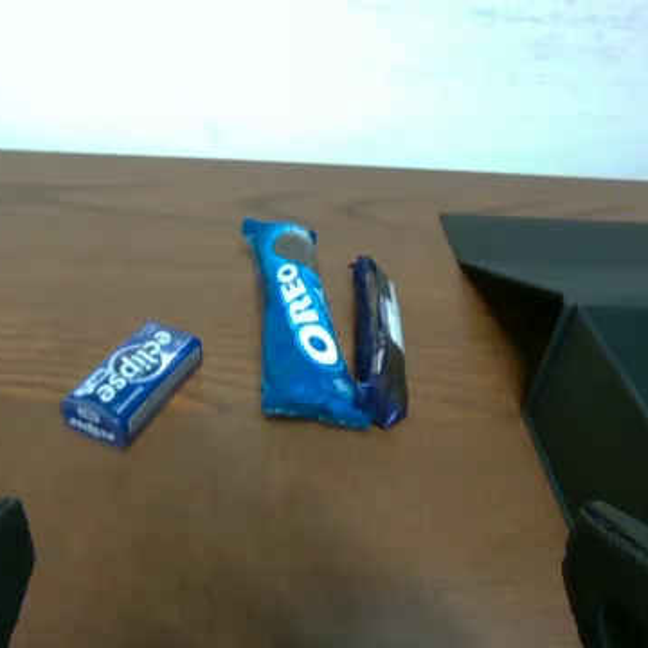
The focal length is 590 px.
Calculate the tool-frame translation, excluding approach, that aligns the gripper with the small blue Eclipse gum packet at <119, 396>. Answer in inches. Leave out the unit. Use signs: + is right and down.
-3.5, 3.6

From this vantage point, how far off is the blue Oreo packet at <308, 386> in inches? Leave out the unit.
11.8

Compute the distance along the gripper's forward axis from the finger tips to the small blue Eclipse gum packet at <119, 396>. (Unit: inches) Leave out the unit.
7.1

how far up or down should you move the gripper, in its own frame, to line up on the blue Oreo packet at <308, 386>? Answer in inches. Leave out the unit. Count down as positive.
3.5

